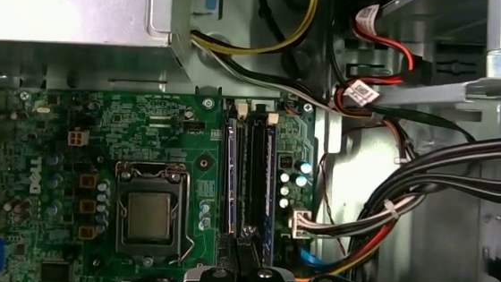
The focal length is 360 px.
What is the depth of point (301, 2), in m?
0.272
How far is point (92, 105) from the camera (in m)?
0.247
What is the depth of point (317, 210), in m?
0.270
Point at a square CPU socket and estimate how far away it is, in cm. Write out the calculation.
Position in the image: (148, 208)
Edge pixels: (148, 192), (148, 241)
Size in pixels = 241 - 192 = 49 px
Physical size ≈ 3.5 cm
Distance = focal length * physical size / size in pixels = 360 * 3.5 / 49 = 25.7 cm
